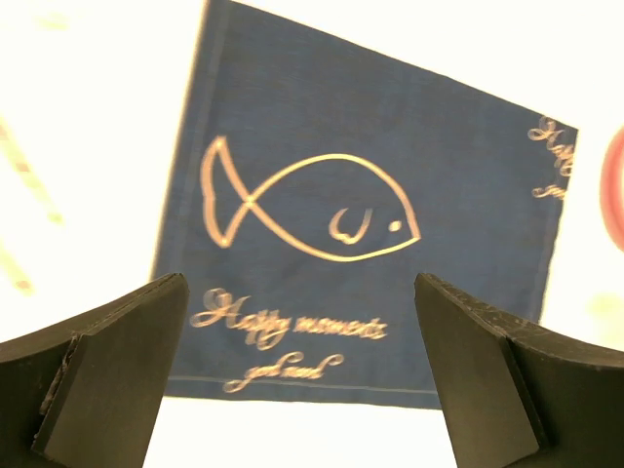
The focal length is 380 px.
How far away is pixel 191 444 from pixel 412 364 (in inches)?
9.49

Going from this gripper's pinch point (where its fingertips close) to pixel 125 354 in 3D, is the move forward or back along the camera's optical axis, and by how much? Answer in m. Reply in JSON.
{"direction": "back", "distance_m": 0.047}

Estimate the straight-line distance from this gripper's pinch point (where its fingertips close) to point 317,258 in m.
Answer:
0.233

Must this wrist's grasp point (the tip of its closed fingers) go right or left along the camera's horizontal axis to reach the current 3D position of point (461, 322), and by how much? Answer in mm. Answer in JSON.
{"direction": "right", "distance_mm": 46}

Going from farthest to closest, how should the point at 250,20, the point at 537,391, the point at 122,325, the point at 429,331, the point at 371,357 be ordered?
the point at 371,357
the point at 250,20
the point at 429,331
the point at 122,325
the point at 537,391

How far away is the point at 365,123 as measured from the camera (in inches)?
15.38

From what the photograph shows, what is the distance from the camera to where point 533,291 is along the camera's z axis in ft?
1.557

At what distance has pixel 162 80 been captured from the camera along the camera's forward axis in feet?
1.083

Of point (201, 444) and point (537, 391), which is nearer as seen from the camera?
point (537, 391)

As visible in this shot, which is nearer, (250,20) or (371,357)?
(250,20)

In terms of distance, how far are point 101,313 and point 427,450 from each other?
44.5cm

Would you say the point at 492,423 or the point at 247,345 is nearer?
the point at 492,423

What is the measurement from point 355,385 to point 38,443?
363mm

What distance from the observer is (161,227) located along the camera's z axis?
33.6 centimetres

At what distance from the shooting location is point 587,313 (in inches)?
20.00

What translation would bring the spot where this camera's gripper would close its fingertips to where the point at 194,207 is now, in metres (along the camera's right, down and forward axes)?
(-0.102, -0.045, 0.193)

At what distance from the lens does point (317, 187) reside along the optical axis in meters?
0.378

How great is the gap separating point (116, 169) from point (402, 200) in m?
0.276

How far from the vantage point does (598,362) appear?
62 mm

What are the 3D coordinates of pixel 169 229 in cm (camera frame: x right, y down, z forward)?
(-12.9, -0.9, 33.7)

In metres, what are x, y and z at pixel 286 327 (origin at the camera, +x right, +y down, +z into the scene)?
(-0.028, 0.086, 0.376)

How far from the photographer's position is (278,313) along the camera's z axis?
372 mm

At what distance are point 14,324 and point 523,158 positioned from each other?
0.544 metres

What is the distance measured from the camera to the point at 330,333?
1.285 ft

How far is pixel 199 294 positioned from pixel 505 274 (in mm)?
353

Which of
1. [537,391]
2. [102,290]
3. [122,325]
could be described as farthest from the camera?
[102,290]

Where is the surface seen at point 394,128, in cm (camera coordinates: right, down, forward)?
(8.4, -11.7, 40.2)
